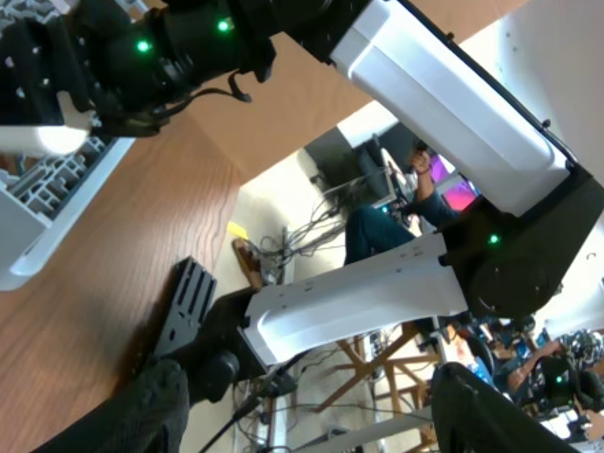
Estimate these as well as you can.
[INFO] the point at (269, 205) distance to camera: 108.8 in
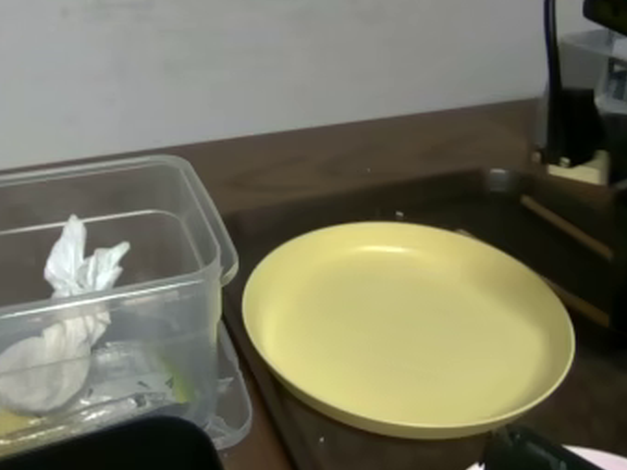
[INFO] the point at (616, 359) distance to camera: 14.2 in
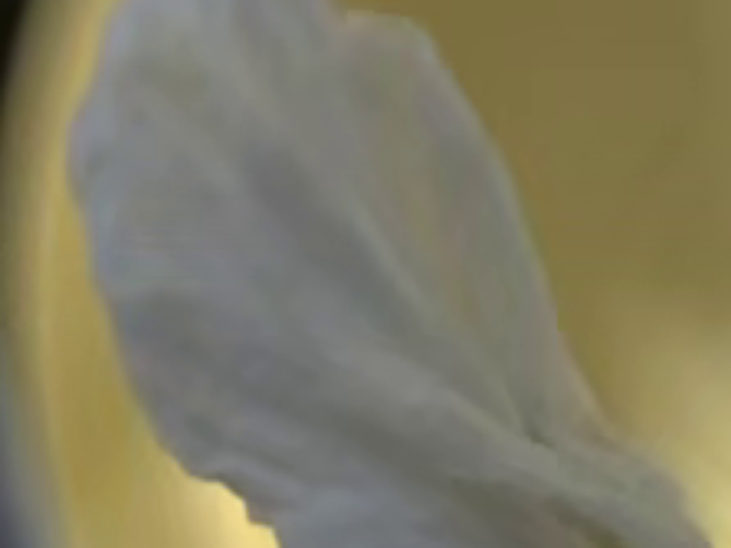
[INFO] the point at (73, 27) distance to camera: 5.3 in
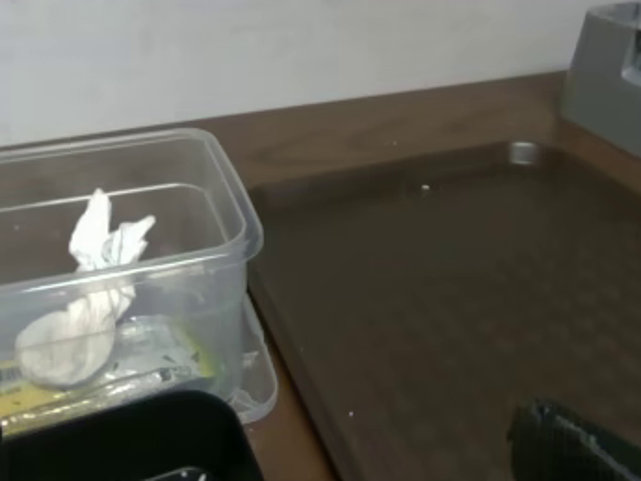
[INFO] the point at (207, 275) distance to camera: 9.8 in
